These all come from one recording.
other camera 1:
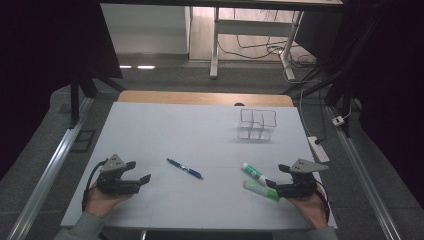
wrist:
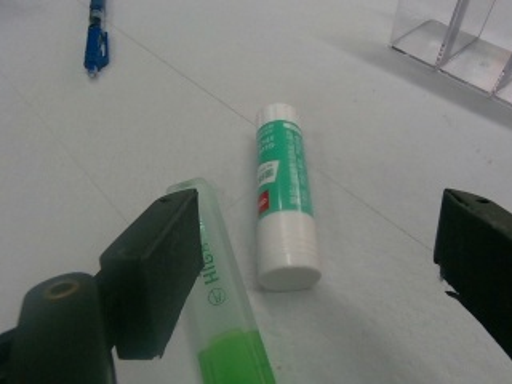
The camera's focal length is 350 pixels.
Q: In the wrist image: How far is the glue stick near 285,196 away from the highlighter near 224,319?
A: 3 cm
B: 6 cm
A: B
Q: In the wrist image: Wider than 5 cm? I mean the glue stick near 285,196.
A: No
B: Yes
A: A
